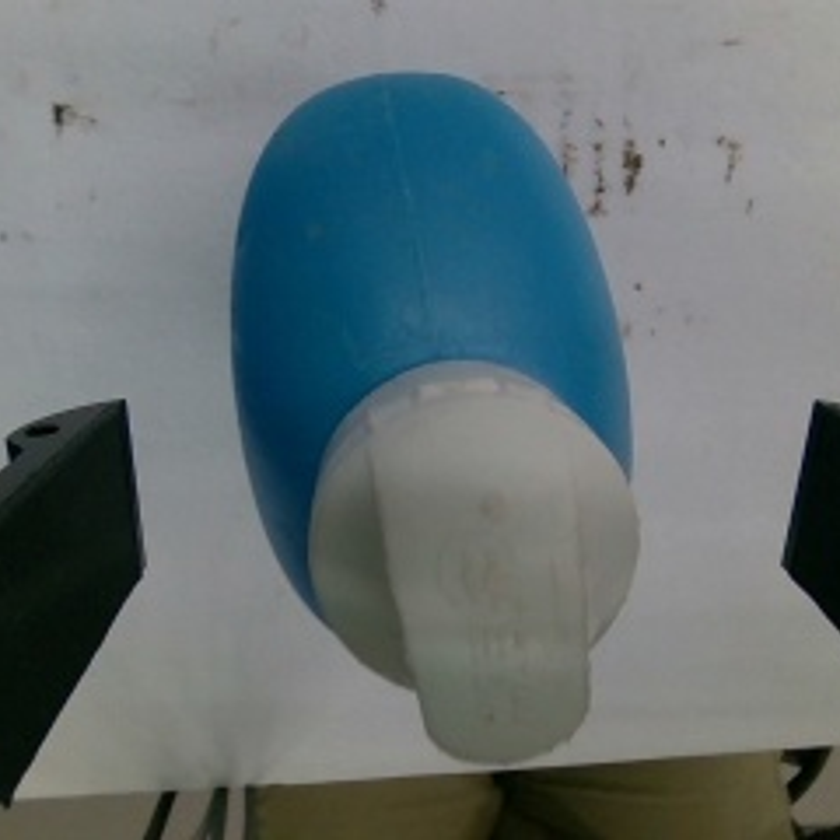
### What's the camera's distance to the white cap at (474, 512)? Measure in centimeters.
6.5 centimeters

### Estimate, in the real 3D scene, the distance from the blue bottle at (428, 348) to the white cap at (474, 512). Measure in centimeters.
2.4 centimeters

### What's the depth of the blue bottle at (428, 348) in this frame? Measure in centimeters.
8.3 centimeters

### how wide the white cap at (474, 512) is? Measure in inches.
1.2 inches

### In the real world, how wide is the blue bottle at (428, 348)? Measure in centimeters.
5.0 centimeters

